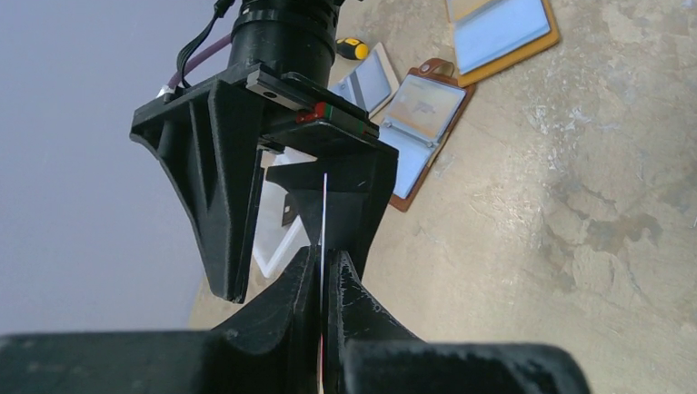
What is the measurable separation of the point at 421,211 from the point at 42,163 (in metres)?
0.541

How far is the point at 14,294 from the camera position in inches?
21.84

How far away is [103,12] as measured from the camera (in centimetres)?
58.1

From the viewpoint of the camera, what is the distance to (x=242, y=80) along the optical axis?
6.73 inches

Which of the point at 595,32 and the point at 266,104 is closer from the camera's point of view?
the point at 266,104

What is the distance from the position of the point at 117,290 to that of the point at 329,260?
65.6cm

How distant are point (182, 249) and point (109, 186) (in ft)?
0.539

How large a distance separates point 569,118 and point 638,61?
6.6cm

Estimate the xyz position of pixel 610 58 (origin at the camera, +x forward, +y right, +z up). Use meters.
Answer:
(0.335, 0.226, 0.120)

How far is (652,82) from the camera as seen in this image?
30.8 centimetres

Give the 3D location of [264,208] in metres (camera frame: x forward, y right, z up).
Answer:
(0.589, -0.126, -0.017)

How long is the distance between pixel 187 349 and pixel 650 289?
337 mm

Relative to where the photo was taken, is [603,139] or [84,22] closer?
[603,139]

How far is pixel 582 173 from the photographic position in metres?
0.326

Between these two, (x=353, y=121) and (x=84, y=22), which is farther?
(x=84, y=22)

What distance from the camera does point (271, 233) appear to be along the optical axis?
21.75 inches

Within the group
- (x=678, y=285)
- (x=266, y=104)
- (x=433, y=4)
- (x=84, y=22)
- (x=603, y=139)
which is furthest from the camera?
(x=84, y=22)

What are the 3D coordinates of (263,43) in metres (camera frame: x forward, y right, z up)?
(0.206, -0.045, 0.082)

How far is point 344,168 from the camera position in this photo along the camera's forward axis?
0.218 m

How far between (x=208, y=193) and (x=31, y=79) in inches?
22.10

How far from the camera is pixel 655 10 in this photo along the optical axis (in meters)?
0.320

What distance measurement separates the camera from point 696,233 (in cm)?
26.7

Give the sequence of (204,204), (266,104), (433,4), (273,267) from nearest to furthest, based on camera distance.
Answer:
(204,204)
(266,104)
(273,267)
(433,4)
